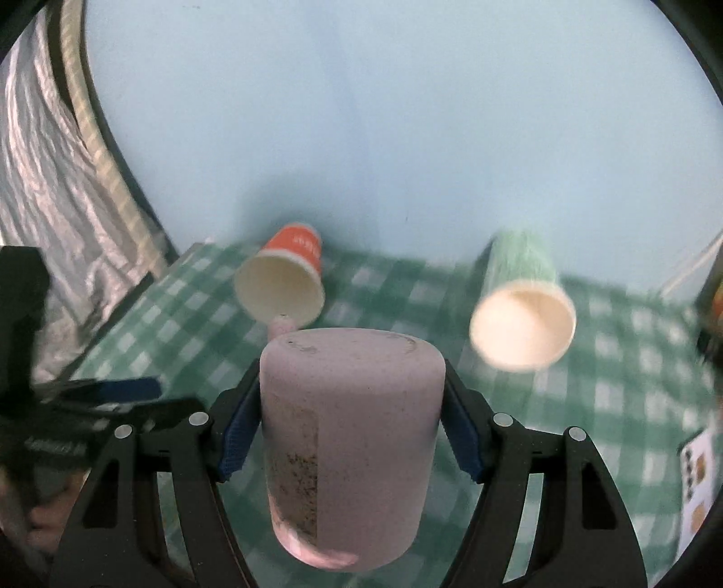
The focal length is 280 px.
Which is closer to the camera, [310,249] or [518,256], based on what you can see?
[518,256]

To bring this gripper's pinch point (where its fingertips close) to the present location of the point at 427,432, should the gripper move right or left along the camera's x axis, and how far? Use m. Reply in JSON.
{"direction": "right", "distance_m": 0.025}

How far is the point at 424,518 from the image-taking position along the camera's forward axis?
0.449 feet

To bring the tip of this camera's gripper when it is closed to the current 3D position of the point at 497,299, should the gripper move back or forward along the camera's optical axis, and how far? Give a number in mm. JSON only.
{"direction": "forward", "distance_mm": 49}

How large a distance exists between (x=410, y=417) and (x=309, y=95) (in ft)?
0.990

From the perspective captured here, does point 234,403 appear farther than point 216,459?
Yes

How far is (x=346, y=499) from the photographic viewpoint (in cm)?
7.2

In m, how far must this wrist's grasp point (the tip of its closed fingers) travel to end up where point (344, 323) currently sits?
0.148

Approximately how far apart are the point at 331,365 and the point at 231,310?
0.921 feet

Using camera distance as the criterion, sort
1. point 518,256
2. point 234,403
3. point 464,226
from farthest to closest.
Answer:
point 464,226 > point 518,256 > point 234,403

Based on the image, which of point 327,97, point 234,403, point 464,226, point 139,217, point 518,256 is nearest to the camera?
point 234,403

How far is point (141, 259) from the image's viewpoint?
0.501 metres

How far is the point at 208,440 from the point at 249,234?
40.7cm

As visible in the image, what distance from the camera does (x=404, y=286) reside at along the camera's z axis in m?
0.301

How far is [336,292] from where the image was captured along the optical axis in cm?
31.2

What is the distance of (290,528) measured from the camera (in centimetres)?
7.7

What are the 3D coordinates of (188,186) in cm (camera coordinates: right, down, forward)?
(-28.5, -18.8, 40.2)

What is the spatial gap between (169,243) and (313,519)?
66.9 centimetres

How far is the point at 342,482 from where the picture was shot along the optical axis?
2.86 inches

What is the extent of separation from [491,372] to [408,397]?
0.169 metres

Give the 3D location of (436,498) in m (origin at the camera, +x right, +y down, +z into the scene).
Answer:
(0.058, 0.138, 0.145)

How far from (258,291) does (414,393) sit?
21.9 cm

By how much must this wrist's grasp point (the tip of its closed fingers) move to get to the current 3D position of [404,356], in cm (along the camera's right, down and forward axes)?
(1.6, -1.6, -4.1)

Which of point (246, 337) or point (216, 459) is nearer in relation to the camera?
point (216, 459)

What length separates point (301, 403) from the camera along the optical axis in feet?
0.246

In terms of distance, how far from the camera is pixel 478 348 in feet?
0.680

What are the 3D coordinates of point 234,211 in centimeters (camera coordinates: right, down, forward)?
(-18.6, -13.2, 40.5)
